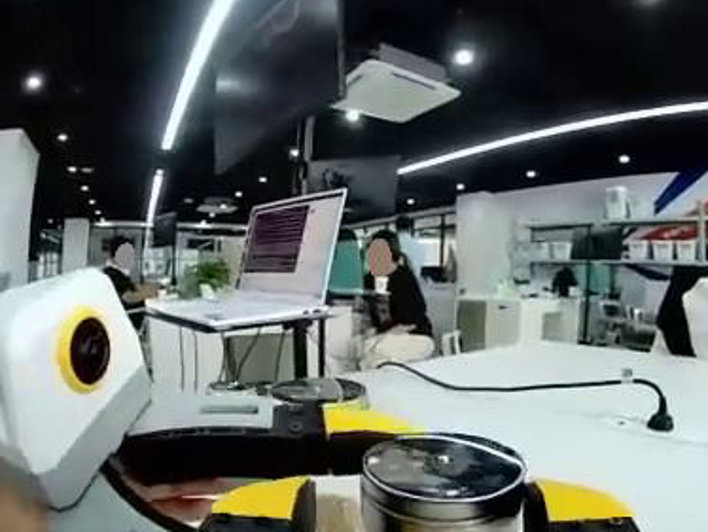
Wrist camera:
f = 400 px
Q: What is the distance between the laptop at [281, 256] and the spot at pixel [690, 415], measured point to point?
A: ~85.3 centimetres
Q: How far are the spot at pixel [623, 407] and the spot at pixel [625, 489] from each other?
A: ~26.0 centimetres
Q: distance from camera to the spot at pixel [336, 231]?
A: ~80.2 centimetres
